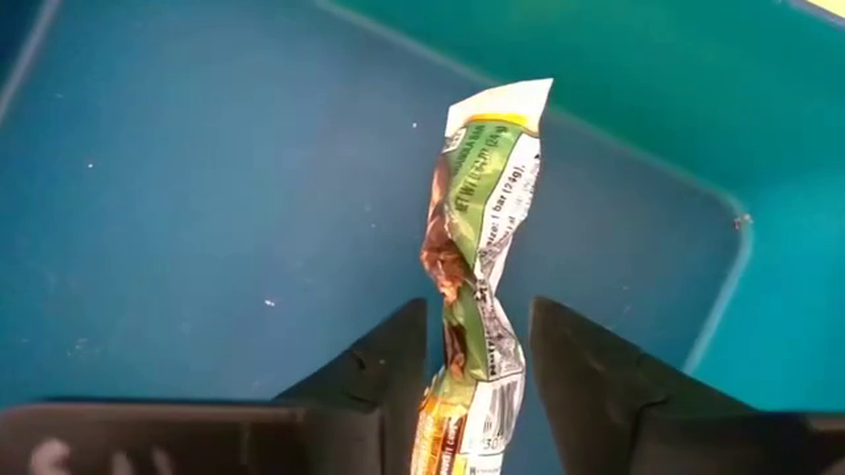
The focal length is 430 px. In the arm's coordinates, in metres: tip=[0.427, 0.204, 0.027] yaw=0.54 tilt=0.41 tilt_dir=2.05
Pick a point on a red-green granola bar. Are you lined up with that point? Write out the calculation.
Red-green granola bar: pixel (482, 198)
Going straight down, the gripper lands at: (466, 316)
Error right in the picture ≈ 0.003 m
Error up in the picture ≈ 0.028 m
Picture right, in the arm's axes = (cos(yaw), sin(yaw)) = (cos(0.54), sin(0.54)) = (0.858, 0.514)
Picture up, in the arm's axes = (-sin(yaw), cos(yaw)) = (-0.514, 0.858)
Move = error right × picture right + error up × picture up = 0.003 × (0.858, 0.514) + 0.028 × (-0.514, 0.858) = (-0.012, 0.026) m
Target = tip + move = (0.427, 0.204) + (-0.012, 0.026) = (0.415, 0.230) m
Distance to move = √((-0.012)² + 0.026²) = 0.029 m
Lined up (within 0.02 m)? 0.029 ≥ 0.02, so no
